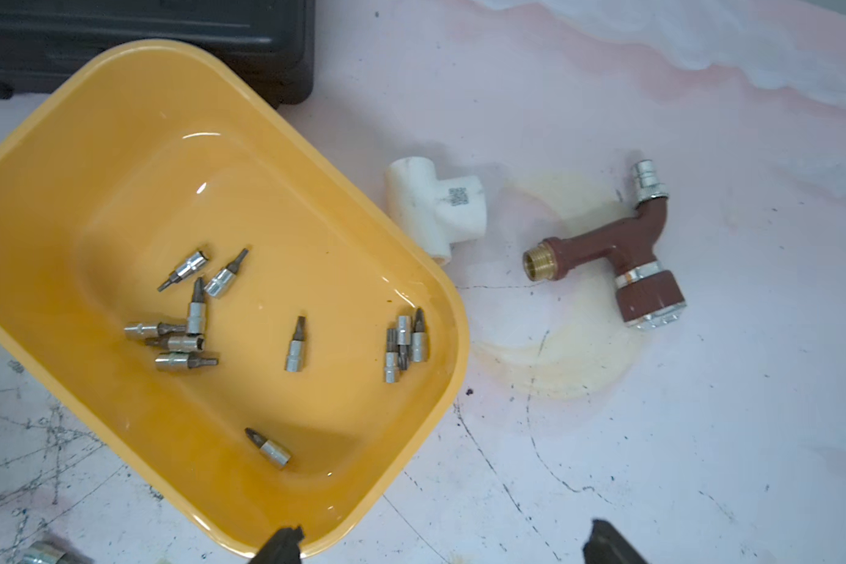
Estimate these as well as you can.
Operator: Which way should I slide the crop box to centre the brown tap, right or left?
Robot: right
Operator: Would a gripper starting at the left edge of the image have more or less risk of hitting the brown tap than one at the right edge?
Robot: less
